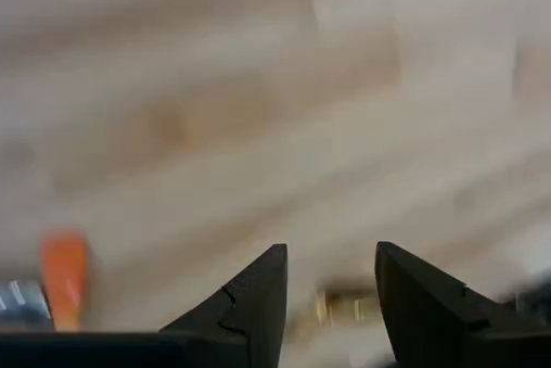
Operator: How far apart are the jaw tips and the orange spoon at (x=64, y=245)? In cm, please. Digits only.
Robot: 16.6
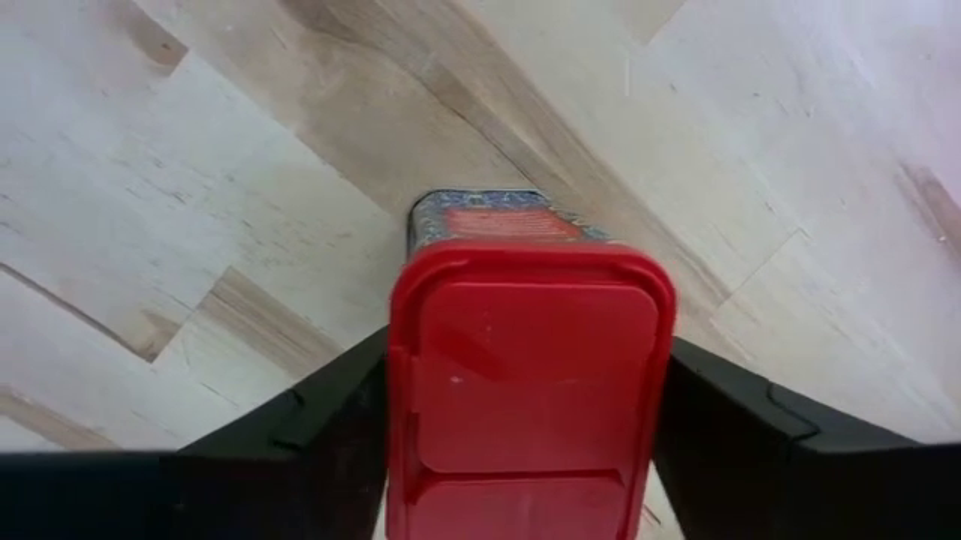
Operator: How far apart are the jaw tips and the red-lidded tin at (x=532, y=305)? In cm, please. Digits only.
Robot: 3.6
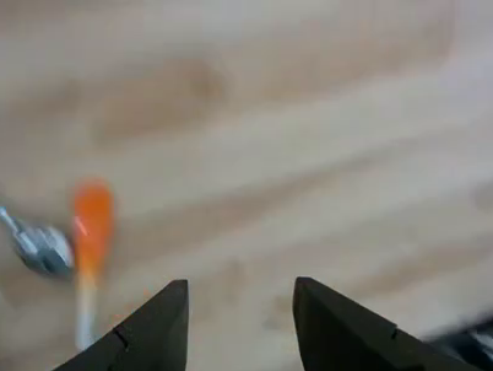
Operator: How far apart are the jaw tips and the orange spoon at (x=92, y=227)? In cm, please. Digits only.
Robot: 14.0
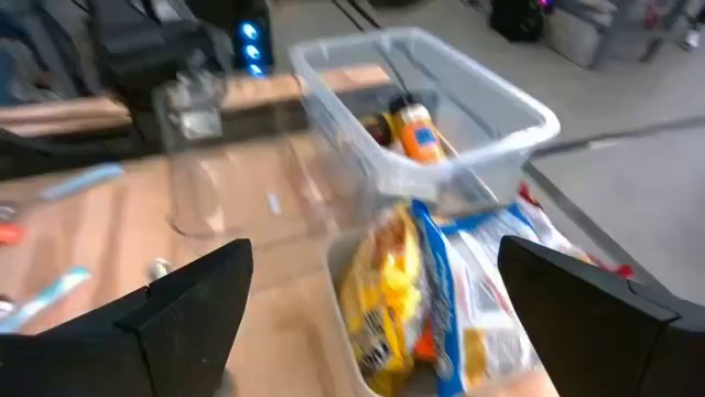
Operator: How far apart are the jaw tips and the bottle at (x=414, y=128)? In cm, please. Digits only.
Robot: 37.3
